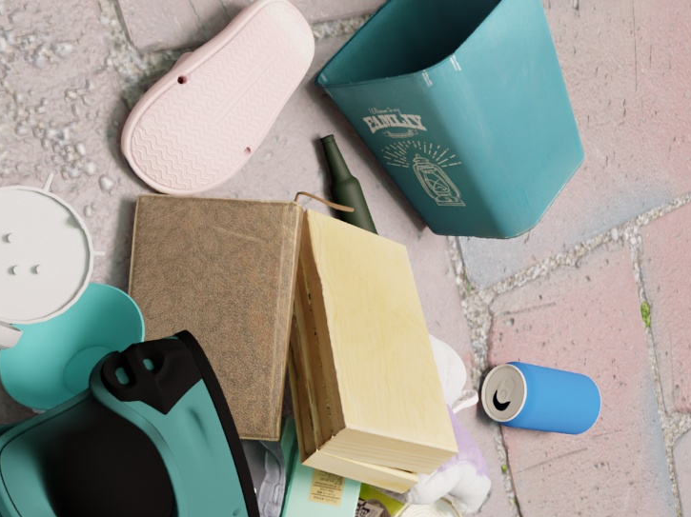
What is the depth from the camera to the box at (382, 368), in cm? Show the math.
Opposite edges: (319, 212), (389, 491)
Actual size across the line of sight ≈ 26.9 cm
Size in the image = √((389 − 319)² + (491 − 212)²) = 288 px
Focal length ≈ 870 px
Distance = focal length × actual size ÷ size in the image = 870 × 26.9 ÷ 288 = 81.3 cm
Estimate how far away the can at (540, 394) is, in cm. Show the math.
Opposite edges: (480, 387), (601, 411)
Actual size across the line of sight ≈ 15.1 cm
Size in the image = √((601 − 480)² + (411 − 387)²) = 123 px
Distance = focal length × actual size ÷ size in the image = 870 × 15.1 ÷ 123 = 106.8 cm
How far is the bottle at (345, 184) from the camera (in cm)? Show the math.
Opposite edges: (329, 134), (362, 229)
Actual size across the line of sight ≈ 10.4 cm
Size in the image = √((362 − 329)² + (229 − 134)²) = 101 px
Distance = focal length × actual size ÷ size in the image = 870 × 10.4 ÷ 101 = 89.6 cm
